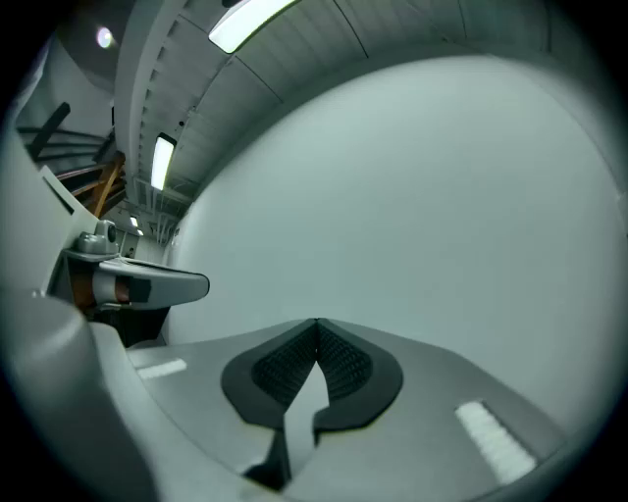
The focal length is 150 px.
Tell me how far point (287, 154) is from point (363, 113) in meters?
0.324

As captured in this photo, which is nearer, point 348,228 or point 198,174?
point 348,228

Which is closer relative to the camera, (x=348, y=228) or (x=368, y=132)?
(x=348, y=228)

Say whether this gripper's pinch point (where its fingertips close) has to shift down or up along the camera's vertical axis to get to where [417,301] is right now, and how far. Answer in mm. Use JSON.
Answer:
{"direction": "down", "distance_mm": 37}

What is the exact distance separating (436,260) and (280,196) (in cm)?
46.7

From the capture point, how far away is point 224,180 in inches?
37.49

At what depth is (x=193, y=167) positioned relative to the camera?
4.820 ft

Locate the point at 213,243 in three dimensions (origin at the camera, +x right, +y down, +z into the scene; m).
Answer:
(-0.580, -0.023, 0.721)

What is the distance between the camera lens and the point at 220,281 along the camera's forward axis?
569 mm

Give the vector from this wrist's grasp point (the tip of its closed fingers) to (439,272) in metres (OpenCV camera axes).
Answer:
(0.208, -0.013, 0.098)

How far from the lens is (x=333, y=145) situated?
1.348 ft

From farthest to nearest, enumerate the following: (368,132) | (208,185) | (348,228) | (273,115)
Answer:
(208,185)
(273,115)
(368,132)
(348,228)

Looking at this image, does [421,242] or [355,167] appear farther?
[355,167]

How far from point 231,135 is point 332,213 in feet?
5.096

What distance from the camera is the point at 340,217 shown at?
0.331 meters

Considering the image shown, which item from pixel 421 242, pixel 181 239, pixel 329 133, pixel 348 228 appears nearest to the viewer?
pixel 421 242

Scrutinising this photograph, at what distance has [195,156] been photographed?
4.271ft

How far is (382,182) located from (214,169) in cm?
197.5

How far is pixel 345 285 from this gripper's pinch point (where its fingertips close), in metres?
0.192

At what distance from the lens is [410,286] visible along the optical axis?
0.224m

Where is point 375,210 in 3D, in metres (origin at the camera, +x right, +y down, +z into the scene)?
(0.119, -0.078, 0.291)

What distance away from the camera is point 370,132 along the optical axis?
351mm

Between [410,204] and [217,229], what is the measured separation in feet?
2.926

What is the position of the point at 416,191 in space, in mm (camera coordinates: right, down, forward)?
(197, -113, 254)

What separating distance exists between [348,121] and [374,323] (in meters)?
0.595

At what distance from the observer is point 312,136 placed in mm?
486

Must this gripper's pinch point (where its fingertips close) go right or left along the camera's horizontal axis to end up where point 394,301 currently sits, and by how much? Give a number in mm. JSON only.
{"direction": "right", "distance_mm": 140}
